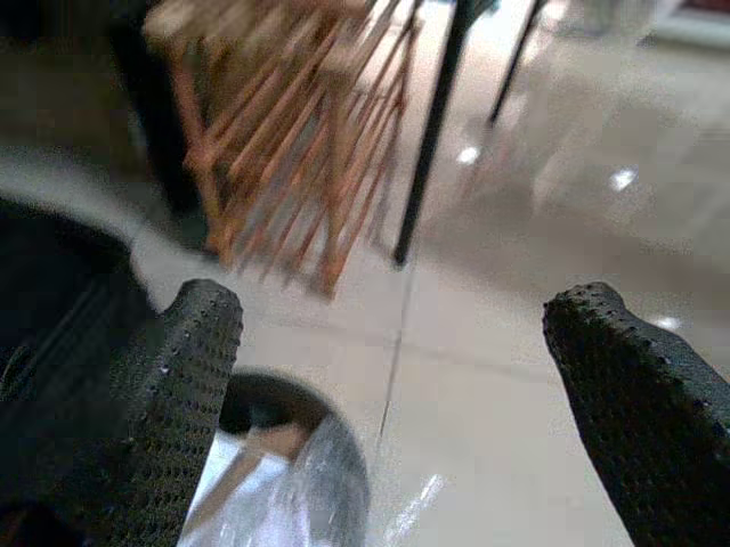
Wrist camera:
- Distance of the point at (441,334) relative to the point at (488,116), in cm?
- The 3D distance between the point at (488,116) and the point at (441,334) comes to 63.0 cm.
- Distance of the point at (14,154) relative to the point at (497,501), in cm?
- The 3D distance between the point at (497,501) and the point at (14,154) comes to 108.9 cm.
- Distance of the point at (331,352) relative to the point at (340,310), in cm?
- The 3D distance between the point at (340,310) and the point at (331,352) comes to 7.8 cm.
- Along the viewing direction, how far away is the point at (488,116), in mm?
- In this image, the depth of the point at (488,116) is roughly 1132 mm.
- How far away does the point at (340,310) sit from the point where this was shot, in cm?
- From the lens, the point at (340,310) is about 78.0 cm away.
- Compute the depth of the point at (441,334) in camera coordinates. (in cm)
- The range from the camera to the point at (441,334) is 76.9 cm.
